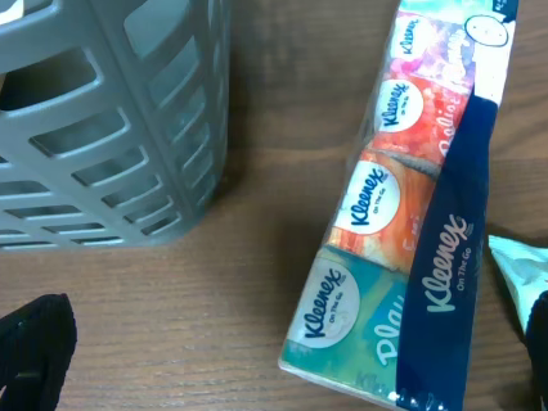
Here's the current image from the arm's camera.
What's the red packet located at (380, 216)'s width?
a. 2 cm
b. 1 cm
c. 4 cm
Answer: c
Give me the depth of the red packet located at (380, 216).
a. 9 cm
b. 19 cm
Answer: b
